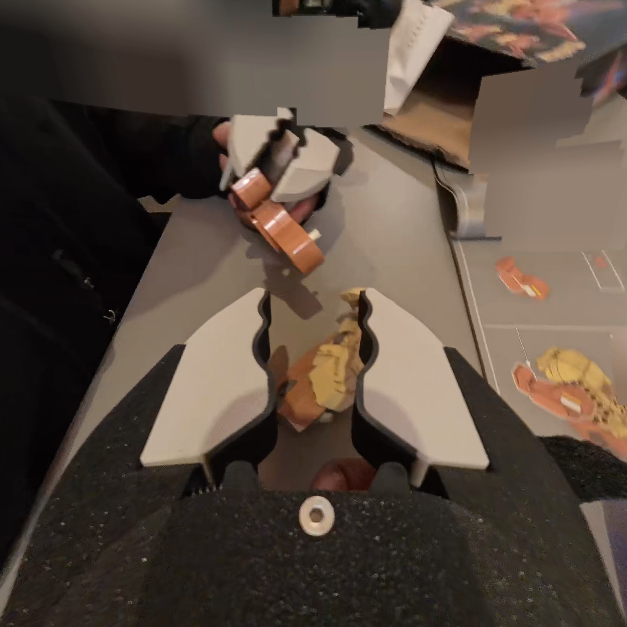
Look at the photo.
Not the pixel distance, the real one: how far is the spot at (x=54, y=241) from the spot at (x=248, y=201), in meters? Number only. 0.160
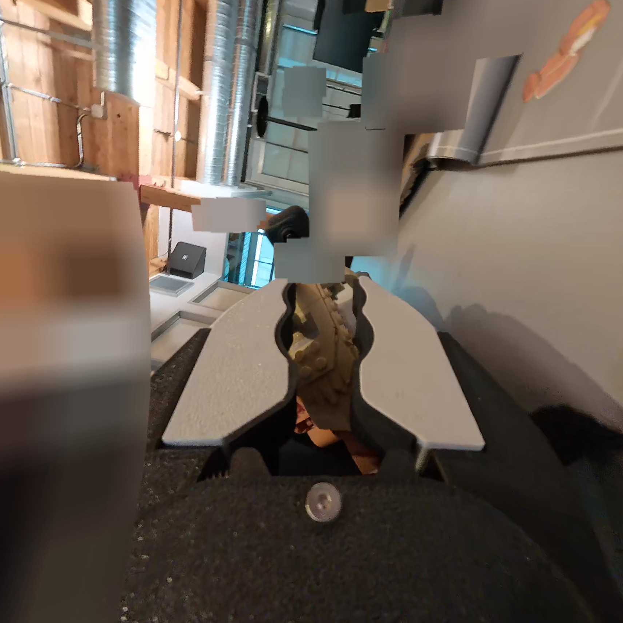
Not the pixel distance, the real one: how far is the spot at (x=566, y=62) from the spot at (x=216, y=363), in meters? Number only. 0.212
